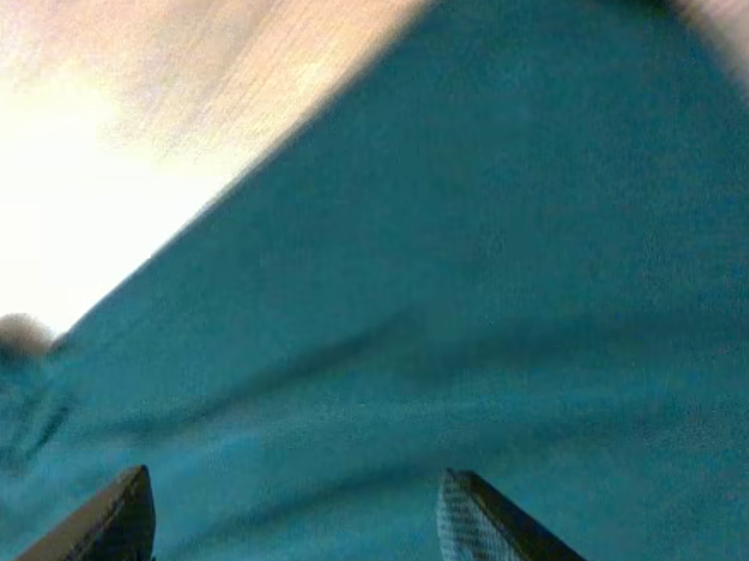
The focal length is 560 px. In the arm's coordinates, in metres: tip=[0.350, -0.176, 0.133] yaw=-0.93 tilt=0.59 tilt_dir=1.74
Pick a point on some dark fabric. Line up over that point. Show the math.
Dark fabric: pixel (517, 286)
Where the gripper would land: (502, 325)
Gap right in the picture ≈ 0.005 m
Gap up in the picture ≈ 0.016 m
Picture right, in the arm's axes = (cos(yaw), sin(yaw)) = (cos(-0.93), sin(-0.93)) = (0.598, -0.802)
Picture up, in the arm's axes = (-sin(yaw), cos(yaw)) = (0.802, 0.598)
Move = gap right · picture right + gap up · picture up = 0.005 · (0.598, -0.802) + 0.016 · (0.802, 0.598) = (0.016, 0.006) m
Target = tip + move = (0.350, -0.176) + (0.016, 0.006) = (0.366, -0.170) m
Distance to move = √(0.016² + 0.006²) = 0.017 m
Lined up before moving (within 0.02 m)? 0.017 < 0.02, so yes
